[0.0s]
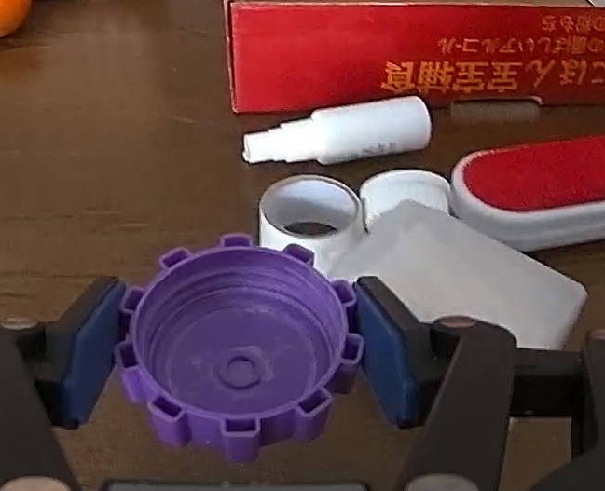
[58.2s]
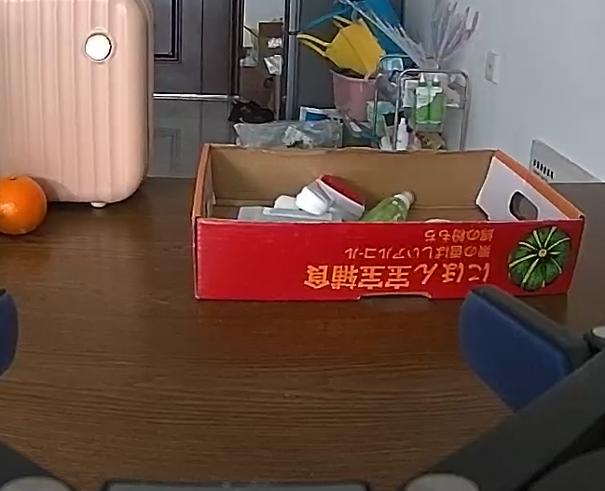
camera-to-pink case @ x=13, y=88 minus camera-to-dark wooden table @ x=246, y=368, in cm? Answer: Approx. 17.8 centimeters.
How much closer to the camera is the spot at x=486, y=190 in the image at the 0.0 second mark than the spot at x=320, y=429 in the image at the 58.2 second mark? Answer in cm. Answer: 10.6 centimeters.
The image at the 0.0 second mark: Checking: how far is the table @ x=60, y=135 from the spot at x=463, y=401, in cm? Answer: Approx. 34.3 centimeters.
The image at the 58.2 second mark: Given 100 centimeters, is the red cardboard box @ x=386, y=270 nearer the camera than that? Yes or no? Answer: Yes.
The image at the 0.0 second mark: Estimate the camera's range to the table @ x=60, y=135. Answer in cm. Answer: Approx. 37.9 centimeters.
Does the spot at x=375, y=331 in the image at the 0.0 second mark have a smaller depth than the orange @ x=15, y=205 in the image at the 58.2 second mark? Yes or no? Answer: Yes.
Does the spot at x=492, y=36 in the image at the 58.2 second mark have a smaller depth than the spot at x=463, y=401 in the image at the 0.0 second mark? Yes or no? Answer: No.
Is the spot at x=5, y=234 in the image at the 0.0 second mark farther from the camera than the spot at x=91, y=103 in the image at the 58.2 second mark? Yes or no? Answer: No.
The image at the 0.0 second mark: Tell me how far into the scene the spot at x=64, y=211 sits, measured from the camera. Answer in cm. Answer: Approx. 32.9 centimeters.
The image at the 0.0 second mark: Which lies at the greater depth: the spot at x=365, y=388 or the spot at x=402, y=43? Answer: The spot at x=402, y=43.
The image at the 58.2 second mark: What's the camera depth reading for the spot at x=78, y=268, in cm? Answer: Approx. 58.5 centimeters.
